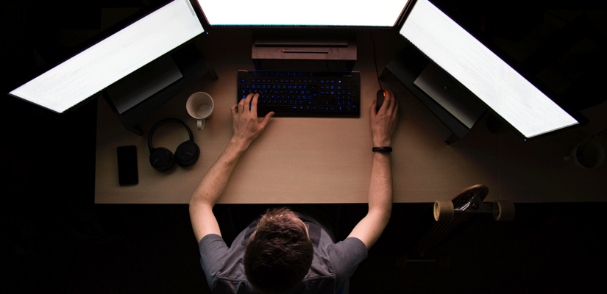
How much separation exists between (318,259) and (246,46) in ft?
2.68

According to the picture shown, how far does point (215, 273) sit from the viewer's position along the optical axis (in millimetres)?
838

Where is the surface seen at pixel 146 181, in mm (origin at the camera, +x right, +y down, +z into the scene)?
(-564, 126, 1021)

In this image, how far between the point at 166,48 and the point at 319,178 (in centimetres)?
67

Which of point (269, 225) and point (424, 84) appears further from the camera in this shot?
point (424, 84)

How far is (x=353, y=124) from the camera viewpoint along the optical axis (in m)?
1.06

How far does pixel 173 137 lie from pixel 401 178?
0.85 metres

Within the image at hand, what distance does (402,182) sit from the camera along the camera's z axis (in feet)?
3.40

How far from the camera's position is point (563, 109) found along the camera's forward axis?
2.45 feet

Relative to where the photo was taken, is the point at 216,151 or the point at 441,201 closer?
the point at 441,201

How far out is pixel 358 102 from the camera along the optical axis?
1.05m

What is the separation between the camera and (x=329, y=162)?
3.41 feet

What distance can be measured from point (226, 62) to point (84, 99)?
1.55 feet

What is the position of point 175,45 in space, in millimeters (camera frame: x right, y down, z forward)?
(-419, -334, 929)

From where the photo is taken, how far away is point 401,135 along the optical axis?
3.47ft

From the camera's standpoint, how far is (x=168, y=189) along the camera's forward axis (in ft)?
3.35

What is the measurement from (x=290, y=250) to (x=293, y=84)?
592 mm

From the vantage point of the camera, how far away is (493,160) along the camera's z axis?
1.04 metres

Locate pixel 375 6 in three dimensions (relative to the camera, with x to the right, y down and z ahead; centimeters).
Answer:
(22, -42, 86)

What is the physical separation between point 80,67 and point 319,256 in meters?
0.89
